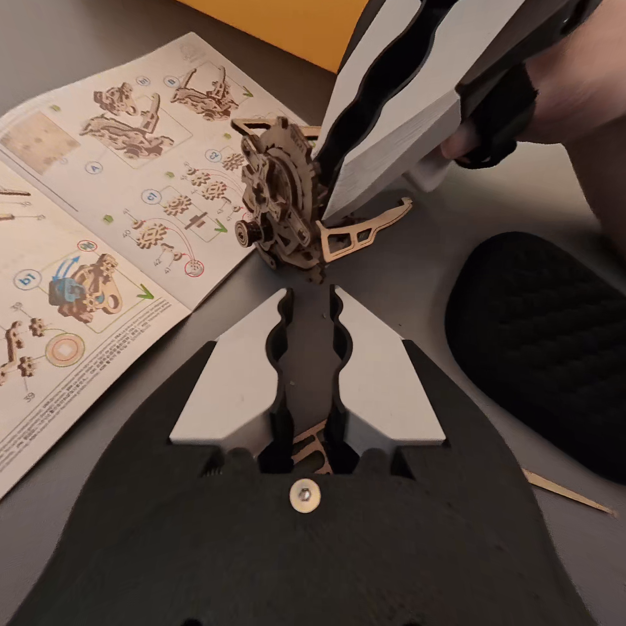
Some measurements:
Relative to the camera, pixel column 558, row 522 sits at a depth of 6 inches.
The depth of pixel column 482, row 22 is 4 inches.
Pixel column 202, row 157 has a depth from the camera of 6 inches.
